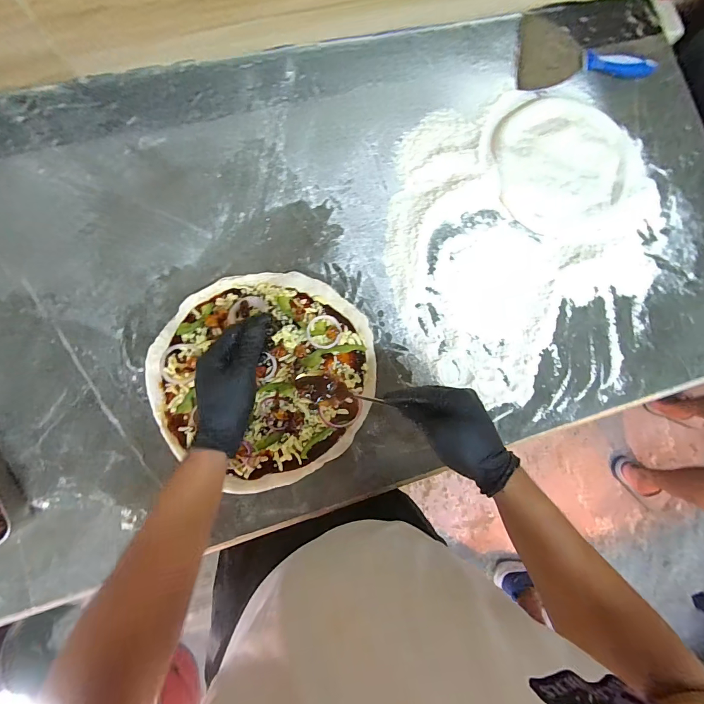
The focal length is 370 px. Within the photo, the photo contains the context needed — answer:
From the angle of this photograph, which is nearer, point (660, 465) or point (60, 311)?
point (60, 311)

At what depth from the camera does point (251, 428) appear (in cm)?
50.9

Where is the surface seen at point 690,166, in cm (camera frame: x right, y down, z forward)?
(58.3, -31.9, 64.2)

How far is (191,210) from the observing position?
549 millimetres

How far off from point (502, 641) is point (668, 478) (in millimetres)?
1538

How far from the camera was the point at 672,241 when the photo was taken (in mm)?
626

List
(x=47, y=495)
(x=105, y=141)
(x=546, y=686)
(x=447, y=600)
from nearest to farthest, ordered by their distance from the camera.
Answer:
1. (x=546, y=686)
2. (x=447, y=600)
3. (x=47, y=495)
4. (x=105, y=141)

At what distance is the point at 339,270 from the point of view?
560 millimetres

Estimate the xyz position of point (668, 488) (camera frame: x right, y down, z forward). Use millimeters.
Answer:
(1169, 505, 1374)

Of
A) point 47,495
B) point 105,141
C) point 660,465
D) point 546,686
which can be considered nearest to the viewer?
point 546,686

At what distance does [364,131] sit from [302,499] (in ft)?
1.85

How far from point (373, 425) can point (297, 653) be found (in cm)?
27.8

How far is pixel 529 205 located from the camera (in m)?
0.59

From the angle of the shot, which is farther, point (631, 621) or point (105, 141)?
point (105, 141)

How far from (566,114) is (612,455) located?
1402 millimetres

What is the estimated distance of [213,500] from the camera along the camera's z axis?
0.38 m

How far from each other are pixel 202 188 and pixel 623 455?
5.875ft

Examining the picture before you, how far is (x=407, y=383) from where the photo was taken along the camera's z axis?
21.61 inches

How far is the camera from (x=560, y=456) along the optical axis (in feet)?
4.99

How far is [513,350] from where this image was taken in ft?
1.86

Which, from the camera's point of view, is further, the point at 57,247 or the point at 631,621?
the point at 57,247

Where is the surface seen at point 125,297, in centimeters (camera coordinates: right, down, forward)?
(-31.6, -7.6, 52.0)

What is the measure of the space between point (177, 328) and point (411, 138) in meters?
0.46
